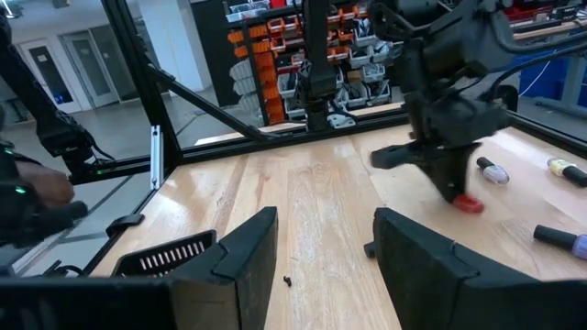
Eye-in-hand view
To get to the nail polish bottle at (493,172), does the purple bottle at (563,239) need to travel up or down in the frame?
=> up
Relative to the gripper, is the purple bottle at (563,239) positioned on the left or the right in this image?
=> right
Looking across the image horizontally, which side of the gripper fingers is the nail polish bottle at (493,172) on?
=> right
